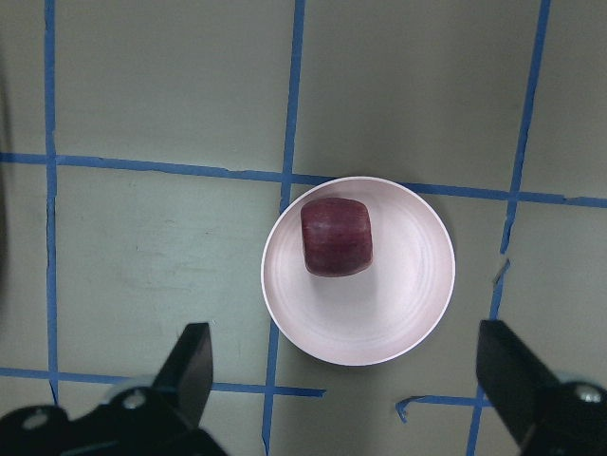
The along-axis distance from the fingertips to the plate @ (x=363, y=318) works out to 29.7 centimeters.
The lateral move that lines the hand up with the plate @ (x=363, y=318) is 3.8 centimeters to the right.
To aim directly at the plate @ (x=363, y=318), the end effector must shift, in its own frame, down.
